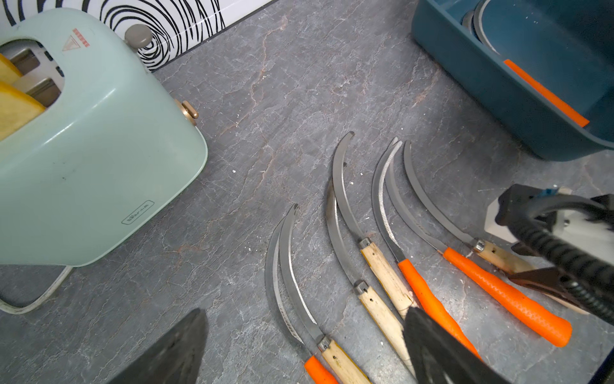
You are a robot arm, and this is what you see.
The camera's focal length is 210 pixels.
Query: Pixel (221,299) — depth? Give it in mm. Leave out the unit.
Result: 274
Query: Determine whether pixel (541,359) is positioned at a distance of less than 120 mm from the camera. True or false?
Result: False.
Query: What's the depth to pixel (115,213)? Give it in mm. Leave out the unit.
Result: 241
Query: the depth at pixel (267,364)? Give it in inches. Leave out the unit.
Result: 10.0
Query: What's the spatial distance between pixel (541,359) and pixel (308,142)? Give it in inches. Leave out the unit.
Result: 15.2
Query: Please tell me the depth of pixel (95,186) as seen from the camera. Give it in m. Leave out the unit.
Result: 0.203
